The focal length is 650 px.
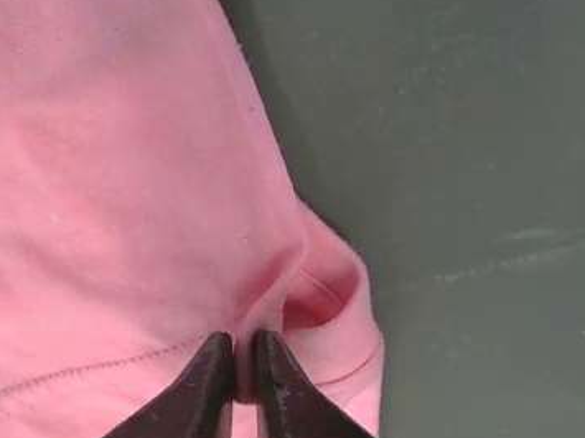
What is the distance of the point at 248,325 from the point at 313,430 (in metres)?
0.064

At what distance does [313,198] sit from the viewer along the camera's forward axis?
0.495ft

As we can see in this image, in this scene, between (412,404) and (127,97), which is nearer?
(127,97)

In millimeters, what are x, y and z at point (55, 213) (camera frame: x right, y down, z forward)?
(-54, -1, 145)

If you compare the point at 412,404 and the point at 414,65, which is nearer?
the point at 414,65

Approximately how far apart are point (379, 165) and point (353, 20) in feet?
0.105

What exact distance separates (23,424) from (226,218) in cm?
8.0

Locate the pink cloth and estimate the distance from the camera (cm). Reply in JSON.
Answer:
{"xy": [277, 290], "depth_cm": 15.0}

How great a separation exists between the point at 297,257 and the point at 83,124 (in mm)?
56

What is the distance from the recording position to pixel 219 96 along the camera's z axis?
13.8cm

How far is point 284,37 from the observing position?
0.451 ft

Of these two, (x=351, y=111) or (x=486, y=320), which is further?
(x=486, y=320)

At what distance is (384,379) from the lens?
0.558ft

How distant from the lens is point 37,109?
0.135 m

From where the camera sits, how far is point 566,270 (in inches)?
6.30

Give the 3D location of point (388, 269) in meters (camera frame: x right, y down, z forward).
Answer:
(0.023, 0.012, 0.158)

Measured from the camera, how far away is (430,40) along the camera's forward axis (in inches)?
5.46

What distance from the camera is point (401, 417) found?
0.574 ft
